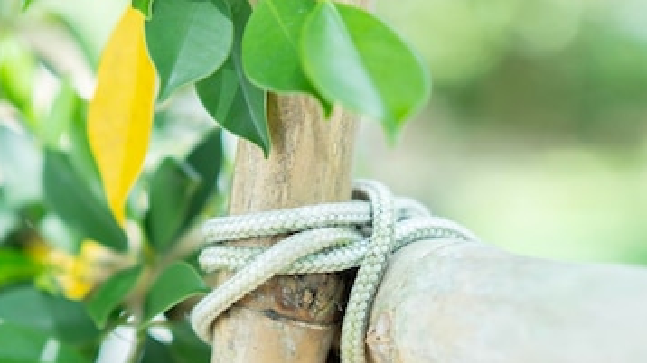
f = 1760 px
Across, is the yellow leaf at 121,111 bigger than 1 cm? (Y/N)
Y
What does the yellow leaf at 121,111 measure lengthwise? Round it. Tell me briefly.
About 7 cm.
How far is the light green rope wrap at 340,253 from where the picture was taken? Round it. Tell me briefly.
Its depth is about 52 cm.
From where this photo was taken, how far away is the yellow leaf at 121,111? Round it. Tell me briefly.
I'd say 58 cm.
